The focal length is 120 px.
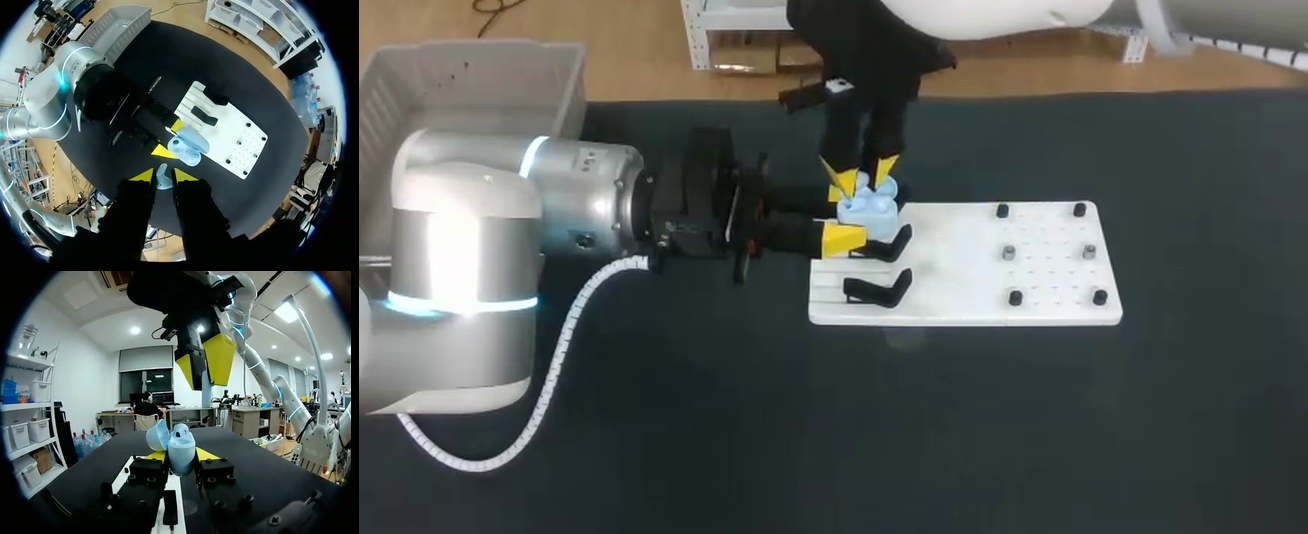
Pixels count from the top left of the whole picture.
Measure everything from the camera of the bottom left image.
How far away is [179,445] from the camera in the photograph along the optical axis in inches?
3.51

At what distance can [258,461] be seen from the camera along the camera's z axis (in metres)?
0.255

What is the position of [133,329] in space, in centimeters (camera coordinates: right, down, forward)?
(-98.9, -158.8, 188.1)

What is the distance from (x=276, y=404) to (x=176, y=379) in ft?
8.016

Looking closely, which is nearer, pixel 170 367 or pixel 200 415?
pixel 200 415

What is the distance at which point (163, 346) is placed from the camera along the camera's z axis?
2.919m

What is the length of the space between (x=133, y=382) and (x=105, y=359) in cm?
109.4

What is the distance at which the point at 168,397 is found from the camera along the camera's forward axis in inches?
114.54

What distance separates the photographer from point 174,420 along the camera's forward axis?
266.8 cm

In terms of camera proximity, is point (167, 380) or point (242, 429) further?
point (167, 380)

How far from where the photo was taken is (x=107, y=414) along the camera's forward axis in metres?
2.145

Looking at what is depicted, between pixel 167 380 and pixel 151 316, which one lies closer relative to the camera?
pixel 151 316

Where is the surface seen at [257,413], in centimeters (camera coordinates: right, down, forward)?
(128.3, 14.0, 161.2)

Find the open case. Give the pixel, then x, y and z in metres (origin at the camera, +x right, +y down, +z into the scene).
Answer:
(178, 445), at (-0.002, 0.033, 0.088)

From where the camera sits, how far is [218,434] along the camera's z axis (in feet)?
1.887

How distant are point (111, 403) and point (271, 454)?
3.402 m

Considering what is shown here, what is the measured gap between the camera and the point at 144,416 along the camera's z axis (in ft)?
5.788

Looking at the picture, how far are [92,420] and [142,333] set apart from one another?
7.349 feet
